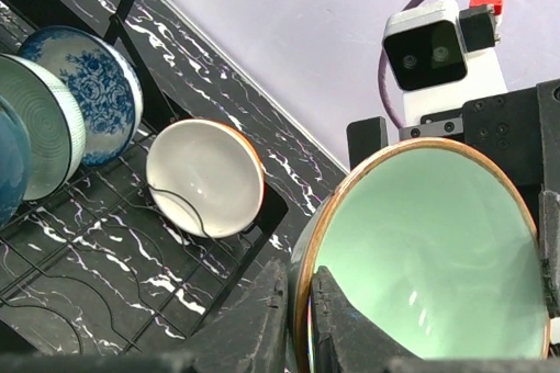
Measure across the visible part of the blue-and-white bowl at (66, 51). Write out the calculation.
Actual span: about 11.9 cm
Opposite edges: (54, 26), (126, 146)
Span in pixels = sqrt((126 - 54)^2 + (146 - 26)^2) = 140 px
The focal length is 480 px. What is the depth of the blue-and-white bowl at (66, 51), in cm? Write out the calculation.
Depth = focal length * actual span / span in pixels = 480 * 11.9 / 140 = 40.8 cm
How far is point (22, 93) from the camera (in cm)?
33.0
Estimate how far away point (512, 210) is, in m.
0.193
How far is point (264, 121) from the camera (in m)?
0.711
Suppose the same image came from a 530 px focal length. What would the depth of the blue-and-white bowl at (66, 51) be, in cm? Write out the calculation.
Depth = focal length * actual span / span in pixels = 530 * 11.9 / 140 = 45.0 cm
